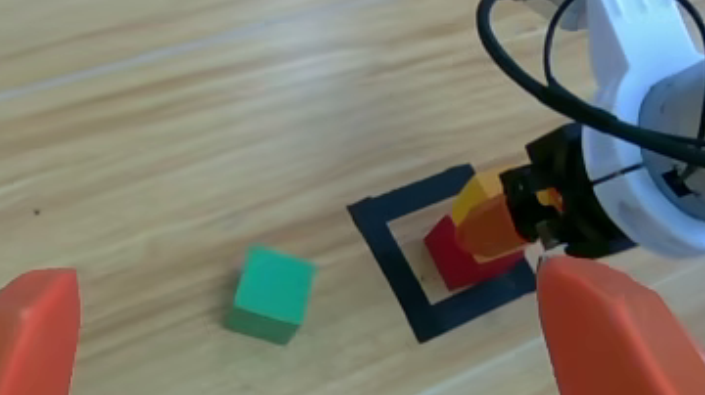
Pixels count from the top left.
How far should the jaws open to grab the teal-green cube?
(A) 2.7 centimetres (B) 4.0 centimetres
B
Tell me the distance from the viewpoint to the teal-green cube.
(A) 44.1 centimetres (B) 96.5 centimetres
A
